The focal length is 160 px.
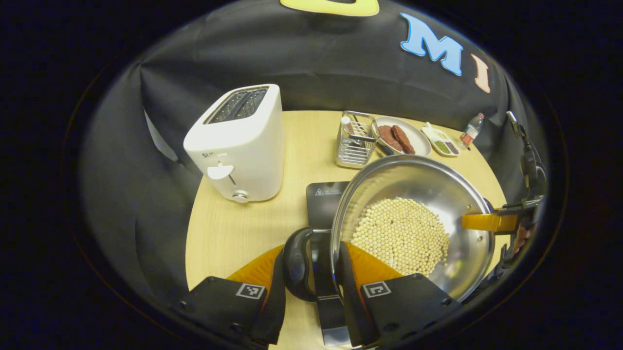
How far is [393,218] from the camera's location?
207mm

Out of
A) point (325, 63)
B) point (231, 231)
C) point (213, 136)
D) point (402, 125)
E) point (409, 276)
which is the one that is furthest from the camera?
point (402, 125)

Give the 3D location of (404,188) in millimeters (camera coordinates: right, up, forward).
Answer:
(157, -24, 230)

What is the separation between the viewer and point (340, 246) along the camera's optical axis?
125 mm

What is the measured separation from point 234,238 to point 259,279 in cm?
19.4

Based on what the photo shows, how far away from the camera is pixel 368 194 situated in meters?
0.205

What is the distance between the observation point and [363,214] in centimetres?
20.6

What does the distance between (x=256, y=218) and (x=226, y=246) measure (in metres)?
0.087

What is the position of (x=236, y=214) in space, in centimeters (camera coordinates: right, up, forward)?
(-14.2, -8.1, 26.3)

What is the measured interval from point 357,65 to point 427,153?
0.381 m

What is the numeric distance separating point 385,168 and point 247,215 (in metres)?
0.249

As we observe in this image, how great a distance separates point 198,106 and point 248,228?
54.1 cm

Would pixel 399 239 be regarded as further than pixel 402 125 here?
No

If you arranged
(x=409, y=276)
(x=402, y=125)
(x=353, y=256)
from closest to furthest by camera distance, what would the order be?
(x=409, y=276) < (x=353, y=256) < (x=402, y=125)

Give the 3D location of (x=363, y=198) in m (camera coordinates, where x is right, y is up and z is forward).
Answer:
(0.069, -0.033, 0.199)

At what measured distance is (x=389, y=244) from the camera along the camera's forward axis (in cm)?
17.8

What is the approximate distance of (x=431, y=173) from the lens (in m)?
0.208

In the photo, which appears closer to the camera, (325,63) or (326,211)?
(326,211)

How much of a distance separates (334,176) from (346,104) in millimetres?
347

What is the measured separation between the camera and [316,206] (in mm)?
237

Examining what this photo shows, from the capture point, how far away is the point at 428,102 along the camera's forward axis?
45.0 cm

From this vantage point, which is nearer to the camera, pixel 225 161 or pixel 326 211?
pixel 225 161

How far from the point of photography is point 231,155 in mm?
169
